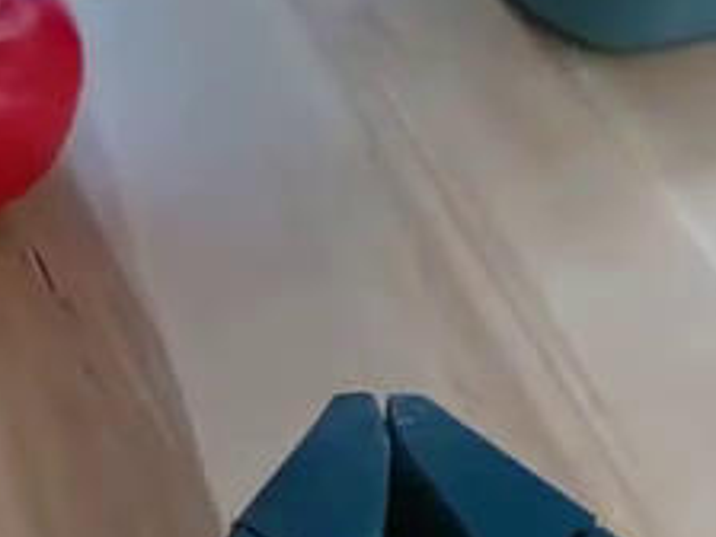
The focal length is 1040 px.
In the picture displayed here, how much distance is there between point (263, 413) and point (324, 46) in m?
0.12

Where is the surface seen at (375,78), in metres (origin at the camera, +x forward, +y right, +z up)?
(0.284, 0.004, 0.052)

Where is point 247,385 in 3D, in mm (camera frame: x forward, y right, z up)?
(218, -24, -25)

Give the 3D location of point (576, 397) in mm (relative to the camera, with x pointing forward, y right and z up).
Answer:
(228, 47, -28)

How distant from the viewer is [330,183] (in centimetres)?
25.7

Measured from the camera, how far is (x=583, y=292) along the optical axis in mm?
247

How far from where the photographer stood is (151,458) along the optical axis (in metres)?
0.20

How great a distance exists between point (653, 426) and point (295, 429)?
78 millimetres

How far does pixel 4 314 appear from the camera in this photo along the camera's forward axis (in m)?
0.22

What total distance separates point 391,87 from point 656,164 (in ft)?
0.24

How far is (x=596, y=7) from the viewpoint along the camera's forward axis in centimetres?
29.0

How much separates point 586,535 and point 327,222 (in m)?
0.18

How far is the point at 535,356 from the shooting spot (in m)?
0.23

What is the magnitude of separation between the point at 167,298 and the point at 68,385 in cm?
3.0

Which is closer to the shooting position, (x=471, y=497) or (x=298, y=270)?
(x=471, y=497)

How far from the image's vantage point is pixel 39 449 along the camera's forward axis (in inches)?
7.92

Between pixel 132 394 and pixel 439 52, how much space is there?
139 mm

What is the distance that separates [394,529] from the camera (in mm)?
84

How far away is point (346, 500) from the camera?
78mm
